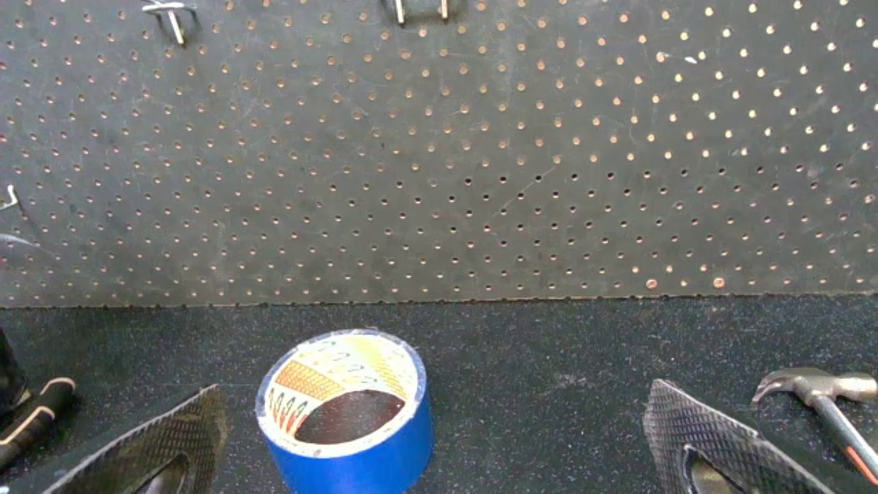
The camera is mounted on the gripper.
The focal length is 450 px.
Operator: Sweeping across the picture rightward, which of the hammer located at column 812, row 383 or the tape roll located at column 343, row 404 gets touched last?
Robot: the hammer
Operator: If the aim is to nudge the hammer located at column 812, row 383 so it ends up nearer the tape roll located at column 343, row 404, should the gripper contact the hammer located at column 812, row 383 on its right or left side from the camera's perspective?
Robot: right
